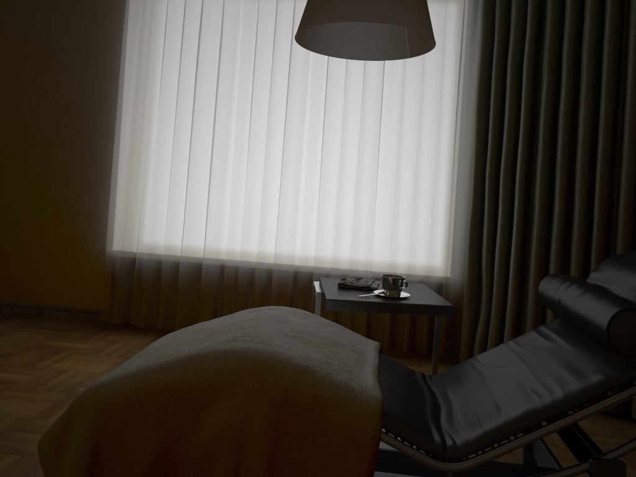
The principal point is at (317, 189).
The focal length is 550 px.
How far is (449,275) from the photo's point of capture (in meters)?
3.11

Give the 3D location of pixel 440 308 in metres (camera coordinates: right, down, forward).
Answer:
(0.47, 0.46, 2.11)

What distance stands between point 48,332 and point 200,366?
7.37 feet

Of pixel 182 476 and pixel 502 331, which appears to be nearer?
pixel 182 476

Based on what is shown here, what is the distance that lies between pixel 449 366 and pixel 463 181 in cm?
104

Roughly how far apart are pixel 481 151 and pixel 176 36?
6.33ft

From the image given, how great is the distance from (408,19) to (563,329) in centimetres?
107

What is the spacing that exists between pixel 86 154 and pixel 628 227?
10.00 ft

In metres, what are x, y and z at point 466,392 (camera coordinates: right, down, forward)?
(0.44, 0.60, 1.63)

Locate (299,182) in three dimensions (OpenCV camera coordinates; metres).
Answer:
(-0.11, -0.04, 3.23)

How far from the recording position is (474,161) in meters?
3.01

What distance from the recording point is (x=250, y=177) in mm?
3246

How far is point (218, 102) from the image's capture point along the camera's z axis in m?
3.27

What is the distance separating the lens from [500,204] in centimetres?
286

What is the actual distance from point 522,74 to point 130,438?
2463 mm

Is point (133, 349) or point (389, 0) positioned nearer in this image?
point (389, 0)

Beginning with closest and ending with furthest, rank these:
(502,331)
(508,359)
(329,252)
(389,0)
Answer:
(389,0) < (508,359) < (502,331) < (329,252)

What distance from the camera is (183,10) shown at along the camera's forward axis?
333cm

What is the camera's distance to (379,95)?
10.4ft

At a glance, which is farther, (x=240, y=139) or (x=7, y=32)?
(x=7, y=32)

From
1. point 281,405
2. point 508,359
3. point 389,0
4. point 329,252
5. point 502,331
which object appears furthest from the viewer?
point 329,252

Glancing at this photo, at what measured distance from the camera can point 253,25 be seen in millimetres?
3265

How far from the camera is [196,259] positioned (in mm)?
3307
